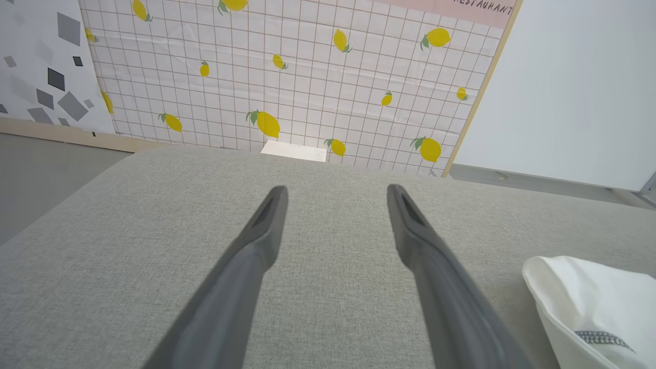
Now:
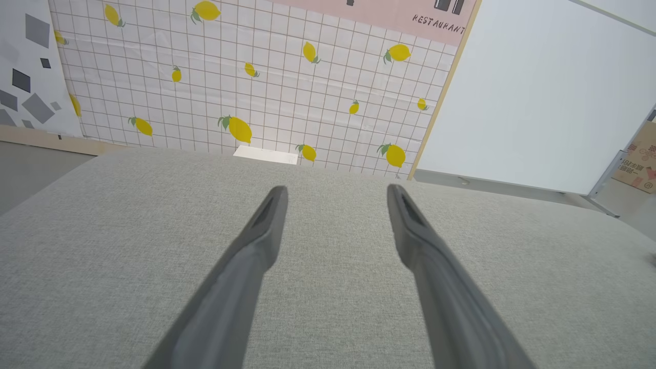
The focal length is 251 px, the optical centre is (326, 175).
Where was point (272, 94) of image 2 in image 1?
[301, 86]
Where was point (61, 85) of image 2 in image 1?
[93, 83]
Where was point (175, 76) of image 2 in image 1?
[202, 71]
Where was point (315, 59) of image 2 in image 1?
[347, 48]
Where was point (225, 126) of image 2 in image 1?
[253, 121]
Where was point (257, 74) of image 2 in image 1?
[285, 65]
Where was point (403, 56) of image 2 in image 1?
[442, 41]
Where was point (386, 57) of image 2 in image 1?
[423, 43]
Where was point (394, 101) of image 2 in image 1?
[431, 90]
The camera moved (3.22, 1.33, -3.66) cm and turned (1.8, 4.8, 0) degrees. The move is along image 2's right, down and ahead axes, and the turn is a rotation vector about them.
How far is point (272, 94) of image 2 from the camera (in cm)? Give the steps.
Match in image 1: (301, 86)
Lens distortion: small
With the camera's turn undone = (301, 86) rotated by (-1.8, -4.8, 0) degrees = (280, 94)
Parallax in x = 280 − 272 = 8 px, too small to triangulate
Estimated depth ≈ 85.5 cm
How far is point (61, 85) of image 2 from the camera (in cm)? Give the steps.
Match in image 1: (93, 83)
Lens distortion: too large to triangulate
Estimated depth ≈ 80.9 cm
